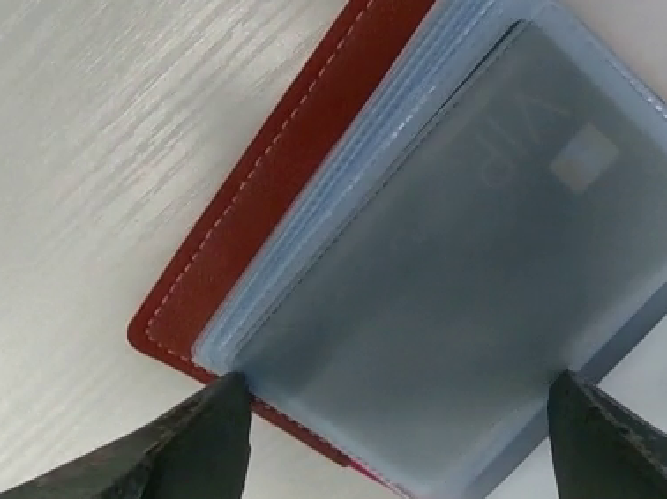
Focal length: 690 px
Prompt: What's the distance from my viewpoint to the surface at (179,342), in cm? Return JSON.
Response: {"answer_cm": 15.0}

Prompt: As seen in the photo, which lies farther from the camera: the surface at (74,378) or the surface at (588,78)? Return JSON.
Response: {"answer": "surface at (74,378)"}

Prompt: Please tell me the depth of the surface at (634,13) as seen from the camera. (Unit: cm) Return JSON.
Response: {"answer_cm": 12.6}

